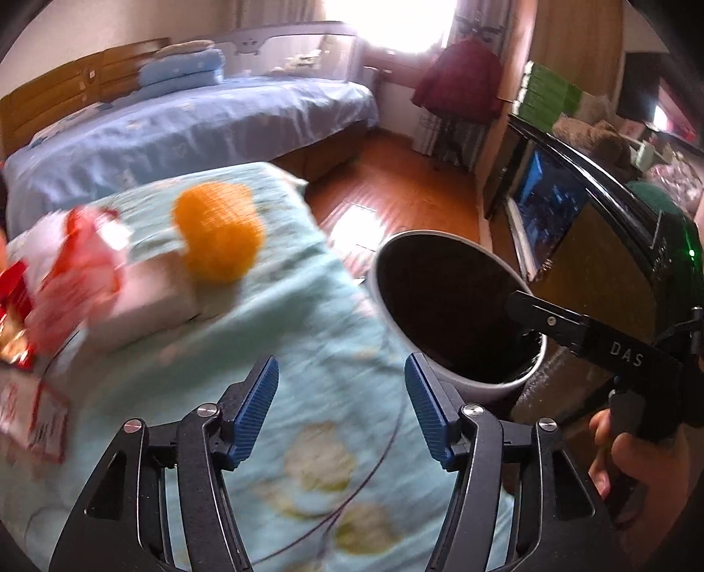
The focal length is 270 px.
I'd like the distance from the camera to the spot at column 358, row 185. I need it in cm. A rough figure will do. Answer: 139
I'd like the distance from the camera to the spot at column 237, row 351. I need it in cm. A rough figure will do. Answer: 15
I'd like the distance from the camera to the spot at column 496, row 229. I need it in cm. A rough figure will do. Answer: 93
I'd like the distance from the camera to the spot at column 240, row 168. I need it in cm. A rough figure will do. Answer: 32
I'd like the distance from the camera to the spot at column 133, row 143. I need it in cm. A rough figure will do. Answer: 36
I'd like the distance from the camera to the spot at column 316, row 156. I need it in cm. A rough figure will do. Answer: 110
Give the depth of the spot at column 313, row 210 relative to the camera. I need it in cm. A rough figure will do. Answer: 115
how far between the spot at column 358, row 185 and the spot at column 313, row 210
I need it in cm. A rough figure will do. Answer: 38
